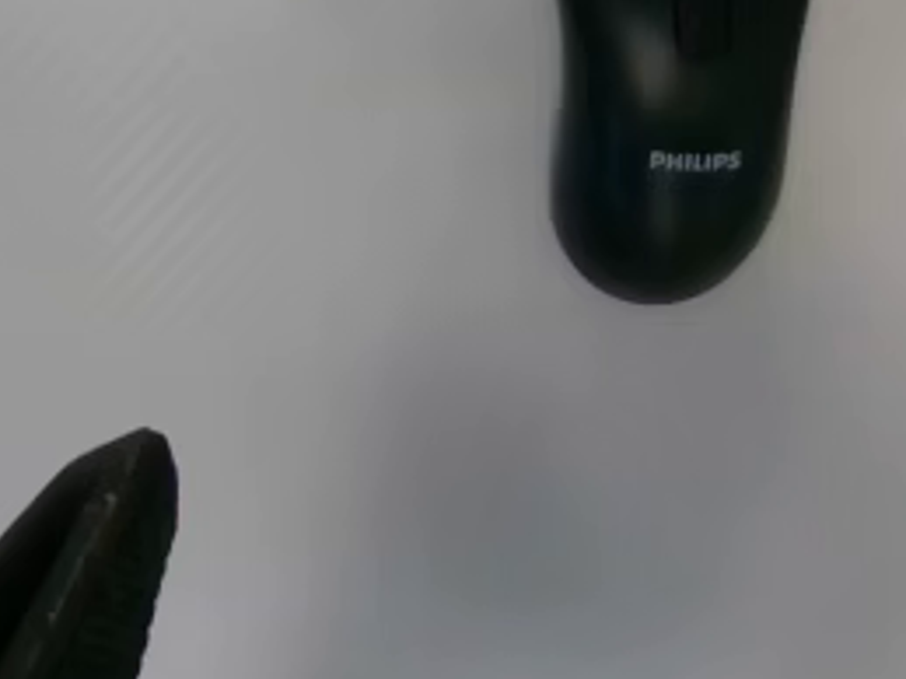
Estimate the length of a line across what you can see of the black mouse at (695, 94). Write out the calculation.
Actual size ≈ 4.9 cm
Edges: (564, 94), (788, 94)
Apparent size = 788 − 564 = 224 px
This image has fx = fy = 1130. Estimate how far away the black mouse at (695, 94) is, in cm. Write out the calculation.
Depth = focal length × actual size / apparent size = 1130 × 4.9 / 224 = 24.7 cm
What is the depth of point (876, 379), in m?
0.307
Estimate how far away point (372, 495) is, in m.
0.303
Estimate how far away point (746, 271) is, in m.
0.292
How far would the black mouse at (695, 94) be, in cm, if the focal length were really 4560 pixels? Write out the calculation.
Depth = focal length × actual size / apparent size = 4560 × 4.9 / 224 = 99.8 cm
